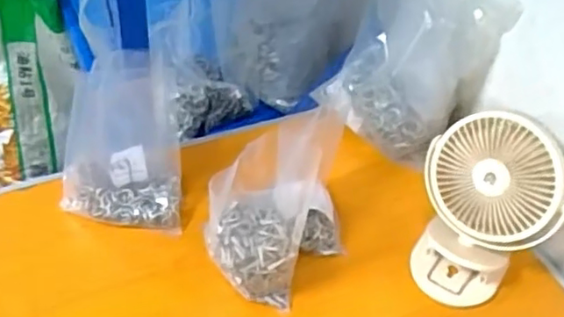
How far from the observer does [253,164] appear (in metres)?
0.604

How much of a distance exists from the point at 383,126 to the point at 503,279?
231 mm

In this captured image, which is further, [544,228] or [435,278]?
[435,278]

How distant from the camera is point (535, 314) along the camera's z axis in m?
0.662

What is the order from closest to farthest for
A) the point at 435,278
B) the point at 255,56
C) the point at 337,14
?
the point at 435,278 → the point at 337,14 → the point at 255,56

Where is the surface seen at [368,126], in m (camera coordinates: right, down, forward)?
(0.113, -0.041, 0.805)

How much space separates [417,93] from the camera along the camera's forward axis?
2.486ft

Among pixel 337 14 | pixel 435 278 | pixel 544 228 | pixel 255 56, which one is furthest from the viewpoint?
pixel 255 56

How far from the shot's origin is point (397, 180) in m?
0.795

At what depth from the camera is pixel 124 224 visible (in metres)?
0.704

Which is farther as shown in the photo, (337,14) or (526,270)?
(337,14)

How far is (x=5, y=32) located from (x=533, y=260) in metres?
1.122

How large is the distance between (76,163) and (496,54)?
1.656 feet

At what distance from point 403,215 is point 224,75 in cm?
42.3

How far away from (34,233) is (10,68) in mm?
806

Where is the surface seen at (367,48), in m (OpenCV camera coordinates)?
(0.108, -0.138, 0.781)

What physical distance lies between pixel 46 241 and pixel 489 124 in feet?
1.608

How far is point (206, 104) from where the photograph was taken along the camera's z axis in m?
1.010

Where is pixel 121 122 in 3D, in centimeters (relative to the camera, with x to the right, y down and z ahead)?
(-17.6, -3.9, 67.8)

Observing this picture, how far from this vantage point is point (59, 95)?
1.540m

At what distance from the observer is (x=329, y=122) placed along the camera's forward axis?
25.72 inches

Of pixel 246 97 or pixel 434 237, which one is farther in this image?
pixel 246 97

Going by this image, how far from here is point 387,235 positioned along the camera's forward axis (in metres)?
0.740
